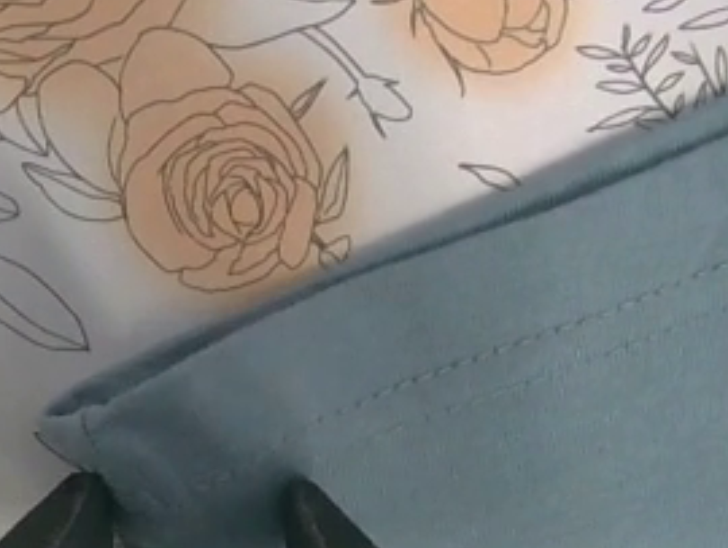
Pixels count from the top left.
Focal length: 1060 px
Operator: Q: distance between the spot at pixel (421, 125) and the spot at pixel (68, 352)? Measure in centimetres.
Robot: Roughly 5.5 centimetres in a straight line.
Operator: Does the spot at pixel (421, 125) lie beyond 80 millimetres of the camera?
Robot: Yep.
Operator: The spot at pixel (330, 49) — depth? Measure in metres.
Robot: 0.134 metres.
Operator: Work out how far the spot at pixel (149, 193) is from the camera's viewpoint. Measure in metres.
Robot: 0.135 metres, roughly.
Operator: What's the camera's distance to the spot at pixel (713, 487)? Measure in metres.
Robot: About 0.158 metres from the camera.
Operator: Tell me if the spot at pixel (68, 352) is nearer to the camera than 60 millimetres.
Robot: Nope.
